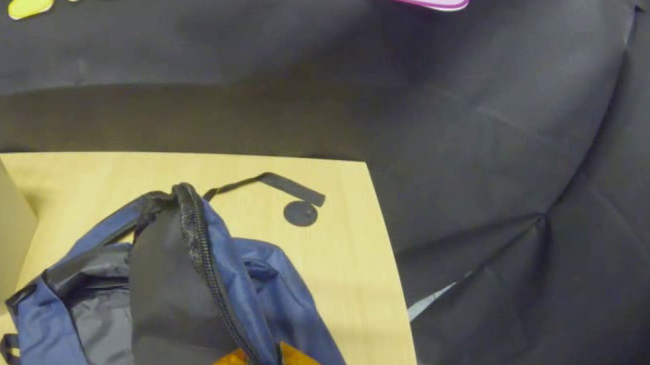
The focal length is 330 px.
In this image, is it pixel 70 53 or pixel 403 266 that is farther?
pixel 403 266

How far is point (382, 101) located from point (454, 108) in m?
0.125

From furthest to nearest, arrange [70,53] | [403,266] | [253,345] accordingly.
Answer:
[403,266] → [70,53] → [253,345]

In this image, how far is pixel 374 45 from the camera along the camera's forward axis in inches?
17.65

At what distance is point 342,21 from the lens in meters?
0.413

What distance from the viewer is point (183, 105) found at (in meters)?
0.504

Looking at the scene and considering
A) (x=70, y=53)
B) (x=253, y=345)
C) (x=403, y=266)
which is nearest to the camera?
(x=253, y=345)

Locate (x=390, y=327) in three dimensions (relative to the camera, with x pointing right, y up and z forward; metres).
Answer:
(0.100, -0.221, 0.412)

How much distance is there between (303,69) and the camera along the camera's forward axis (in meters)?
0.478

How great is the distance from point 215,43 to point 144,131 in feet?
0.797

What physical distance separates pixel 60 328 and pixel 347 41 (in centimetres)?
58.9

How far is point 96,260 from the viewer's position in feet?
1.110

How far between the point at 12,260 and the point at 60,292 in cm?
14.7

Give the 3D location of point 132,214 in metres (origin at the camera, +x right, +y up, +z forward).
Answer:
(-0.301, -0.049, 0.454)

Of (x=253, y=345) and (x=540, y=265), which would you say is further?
(x=540, y=265)

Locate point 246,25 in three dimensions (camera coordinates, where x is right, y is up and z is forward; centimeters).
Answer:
(-9.6, 25.6, 41.1)

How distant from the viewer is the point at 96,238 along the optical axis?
40.8 cm

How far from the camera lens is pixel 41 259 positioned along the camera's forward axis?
1.206 ft

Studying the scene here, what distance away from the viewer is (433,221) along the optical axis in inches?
28.03

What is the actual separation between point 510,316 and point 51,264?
97.7 cm

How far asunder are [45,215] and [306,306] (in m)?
0.494

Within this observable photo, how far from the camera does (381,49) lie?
45.4cm

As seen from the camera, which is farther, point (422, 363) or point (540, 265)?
point (422, 363)
